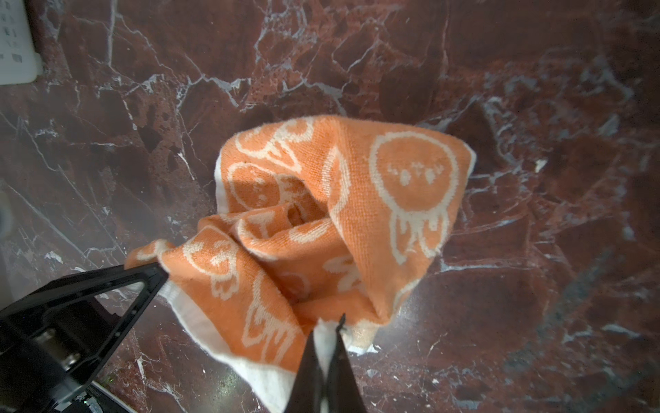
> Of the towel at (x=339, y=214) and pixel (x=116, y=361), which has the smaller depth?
the towel at (x=339, y=214)
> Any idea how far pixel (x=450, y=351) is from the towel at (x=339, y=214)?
14.1 centimeters
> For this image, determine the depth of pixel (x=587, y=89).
11.1 centimeters
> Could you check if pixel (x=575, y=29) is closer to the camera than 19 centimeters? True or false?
true
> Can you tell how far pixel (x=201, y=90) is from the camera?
18.9 centimeters
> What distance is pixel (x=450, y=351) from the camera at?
16.8 centimeters
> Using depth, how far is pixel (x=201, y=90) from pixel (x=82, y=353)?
19.6 centimeters
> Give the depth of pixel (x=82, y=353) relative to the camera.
15.8 centimeters
